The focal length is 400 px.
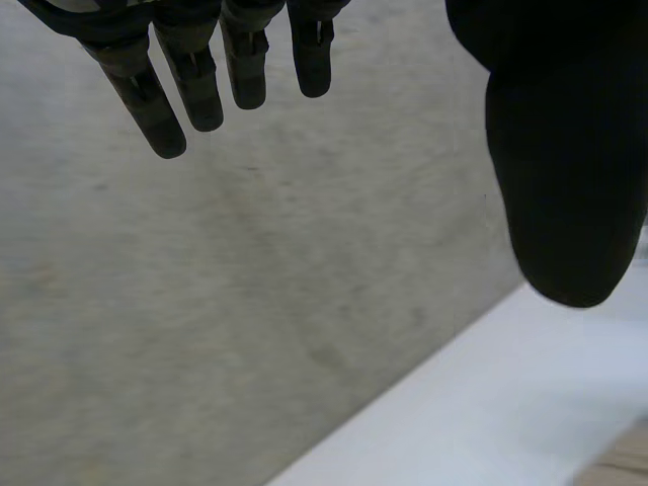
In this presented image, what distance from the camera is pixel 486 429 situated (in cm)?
41.9

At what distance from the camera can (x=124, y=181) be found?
0.577 meters

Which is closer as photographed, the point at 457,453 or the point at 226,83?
the point at 457,453

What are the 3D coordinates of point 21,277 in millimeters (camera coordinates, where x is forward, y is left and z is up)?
(516, 398, -41)

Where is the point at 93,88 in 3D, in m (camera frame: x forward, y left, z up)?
(0.584, 0.343, 0.234)

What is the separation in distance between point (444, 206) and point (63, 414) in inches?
26.92

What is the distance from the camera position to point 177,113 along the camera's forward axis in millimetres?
615

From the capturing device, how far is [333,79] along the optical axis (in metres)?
0.723

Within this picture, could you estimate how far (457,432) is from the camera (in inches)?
17.43

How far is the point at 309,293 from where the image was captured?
2.103 ft

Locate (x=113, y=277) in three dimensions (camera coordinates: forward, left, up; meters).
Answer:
(0.552, 0.295, -0.044)

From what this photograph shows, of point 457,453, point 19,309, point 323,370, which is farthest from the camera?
point 323,370

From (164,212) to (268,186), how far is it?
0.541ft

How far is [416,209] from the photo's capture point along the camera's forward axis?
0.734m

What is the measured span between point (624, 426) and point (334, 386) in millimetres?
387

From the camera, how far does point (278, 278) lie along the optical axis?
62.9 centimetres

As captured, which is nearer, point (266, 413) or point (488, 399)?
point (488, 399)

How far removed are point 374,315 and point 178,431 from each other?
0.342 m

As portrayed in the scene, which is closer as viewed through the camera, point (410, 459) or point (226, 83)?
point (410, 459)

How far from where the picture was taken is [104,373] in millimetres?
529

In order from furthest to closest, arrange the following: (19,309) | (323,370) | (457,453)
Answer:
(323,370) → (19,309) → (457,453)

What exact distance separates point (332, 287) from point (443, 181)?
30.9cm

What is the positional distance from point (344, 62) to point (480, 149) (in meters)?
0.324
